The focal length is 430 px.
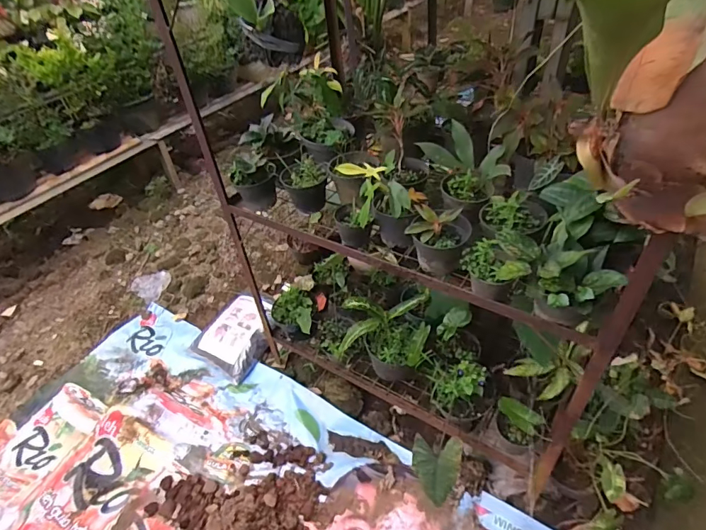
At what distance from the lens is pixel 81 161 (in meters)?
2.472

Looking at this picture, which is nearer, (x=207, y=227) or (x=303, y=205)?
(x=303, y=205)

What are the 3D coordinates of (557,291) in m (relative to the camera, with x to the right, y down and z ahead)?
(0.350, 0.045, 0.740)

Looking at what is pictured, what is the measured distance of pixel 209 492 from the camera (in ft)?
4.723

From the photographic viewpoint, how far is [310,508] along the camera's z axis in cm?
139.0

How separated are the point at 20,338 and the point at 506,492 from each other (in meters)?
2.271

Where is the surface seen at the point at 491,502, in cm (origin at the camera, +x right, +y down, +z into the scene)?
(43.5, 74.3, 135.9)

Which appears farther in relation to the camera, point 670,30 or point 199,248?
point 199,248

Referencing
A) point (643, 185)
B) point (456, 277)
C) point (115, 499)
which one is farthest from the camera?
point (115, 499)

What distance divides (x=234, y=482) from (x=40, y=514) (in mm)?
683

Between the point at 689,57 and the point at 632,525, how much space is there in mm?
1397

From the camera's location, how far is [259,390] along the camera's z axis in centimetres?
173.0

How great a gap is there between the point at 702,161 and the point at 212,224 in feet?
8.081

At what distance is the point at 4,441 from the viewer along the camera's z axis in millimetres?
1687

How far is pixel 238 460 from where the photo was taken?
152.2cm

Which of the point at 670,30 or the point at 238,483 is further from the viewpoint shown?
the point at 238,483

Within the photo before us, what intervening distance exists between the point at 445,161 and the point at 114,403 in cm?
162.6

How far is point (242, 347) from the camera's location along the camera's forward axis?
1.819 m

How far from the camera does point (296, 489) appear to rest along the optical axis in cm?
142.3

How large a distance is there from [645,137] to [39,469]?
6.801 feet

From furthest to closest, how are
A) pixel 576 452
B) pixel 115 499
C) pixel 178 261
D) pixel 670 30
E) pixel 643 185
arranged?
pixel 178 261
pixel 115 499
pixel 576 452
pixel 643 185
pixel 670 30

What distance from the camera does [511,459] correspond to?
4.236 ft

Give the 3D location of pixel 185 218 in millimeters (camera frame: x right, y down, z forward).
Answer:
(-1036, -287, 2672)
